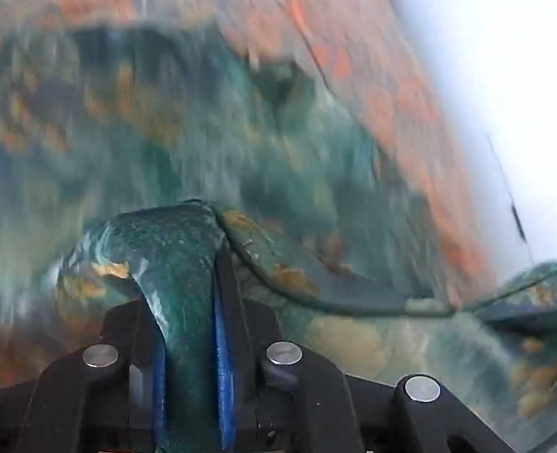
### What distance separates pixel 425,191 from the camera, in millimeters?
774

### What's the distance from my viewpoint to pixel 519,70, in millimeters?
1732

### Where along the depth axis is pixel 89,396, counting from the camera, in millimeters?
69

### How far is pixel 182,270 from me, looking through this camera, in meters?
0.105

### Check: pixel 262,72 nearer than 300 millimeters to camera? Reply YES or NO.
NO

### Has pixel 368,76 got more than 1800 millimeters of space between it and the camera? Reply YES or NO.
NO

